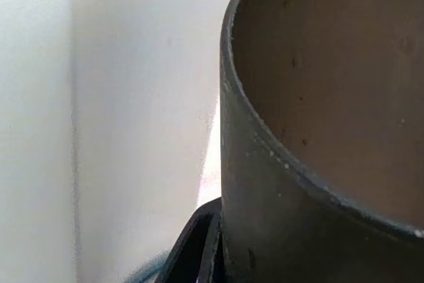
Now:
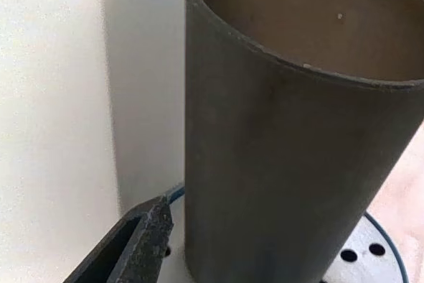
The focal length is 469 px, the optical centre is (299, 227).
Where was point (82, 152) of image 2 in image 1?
[32, 257]
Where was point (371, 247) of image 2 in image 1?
out of view
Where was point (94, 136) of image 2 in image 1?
[49, 237]
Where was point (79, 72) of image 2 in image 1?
[34, 167]
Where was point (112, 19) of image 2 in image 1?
[81, 101]
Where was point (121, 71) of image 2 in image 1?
[87, 160]
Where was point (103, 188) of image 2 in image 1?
out of view
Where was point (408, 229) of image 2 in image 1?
out of view
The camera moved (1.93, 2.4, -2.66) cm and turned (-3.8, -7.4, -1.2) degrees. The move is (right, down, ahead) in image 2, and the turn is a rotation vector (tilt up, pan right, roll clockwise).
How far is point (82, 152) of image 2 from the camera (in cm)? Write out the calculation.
In image 1: (32, 257)
Lens distortion: small
Without the rotation = (32, 257) rotated by (3.8, 7.4, 1.2) degrees = (107, 220)
Disparity in y = 220 − 152 = 68 px
Pixels from centre = 220 − 227 = -7 px
Depth = (focal length × move down − pixels from centre × move ahead) / disparity = (469 × 2.4 − (-7) × (-2.66)) / 68 = (1125.6 − 18.62) / 68 = 1106.98 / 68 = 16.3 cm
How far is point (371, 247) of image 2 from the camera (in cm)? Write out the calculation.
In image 1: out of view, so can't triangulate
Depth by eye ≈ 23.5 cm
